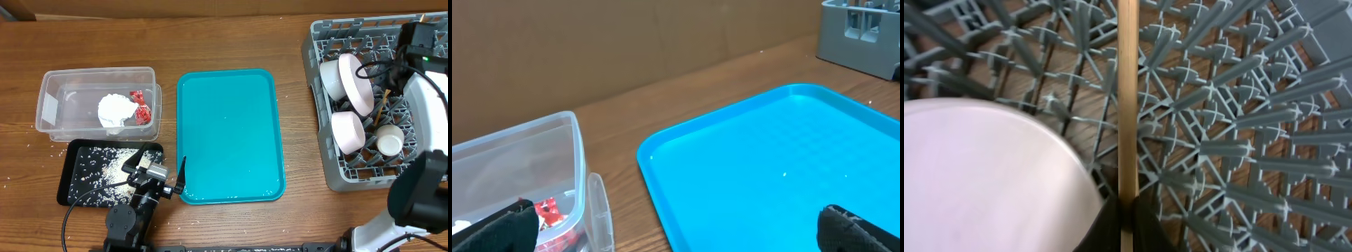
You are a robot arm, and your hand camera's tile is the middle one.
The distance from the camera to the cardboard wall @ <615, 11> is 21.2 inches.
From the lens, the spot at <535, 95> is about 22.4 inches away.
The camera sees the spot at <849, 71> at a depth of 19.9 inches.
In the comparison between the spot at <602, 95> and the spot at <871, 201>, the closer to the camera is the spot at <871, 201>.
The distance between the camera and the spot at <669, 158> comes out to 15.6 inches.
The spot at <796, 21> sits 26.1 inches from the camera.
In this image, the depth of the spot at <835, 216> is roughly 3.4 inches.
